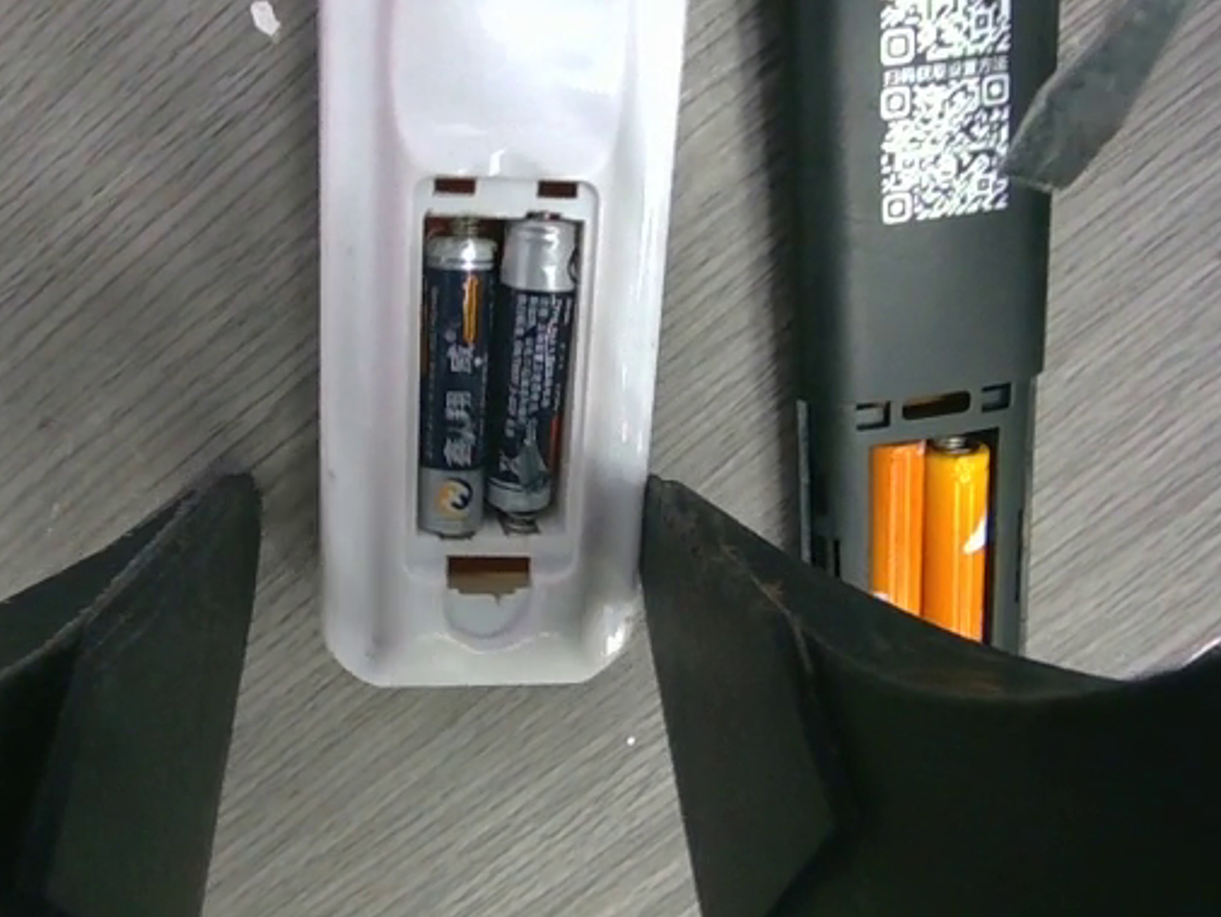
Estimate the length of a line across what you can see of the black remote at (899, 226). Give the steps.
Physical size ≈ 3.6 cm
Opposite edges: (795, 226), (1048, 226)
Apparent size = 1048 - 795 = 253 px
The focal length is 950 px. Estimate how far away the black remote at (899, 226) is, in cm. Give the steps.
Distance from the camera = focal length · physical size / apparent size = 950 · 3.6 / 253 = 13.5 cm
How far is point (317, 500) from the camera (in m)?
0.153
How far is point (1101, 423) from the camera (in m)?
0.161
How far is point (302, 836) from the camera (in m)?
0.168
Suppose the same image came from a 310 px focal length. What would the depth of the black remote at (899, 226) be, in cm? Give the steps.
Distance from the camera = focal length · physical size / apparent size = 310 · 3.6 / 253 = 4.4 cm
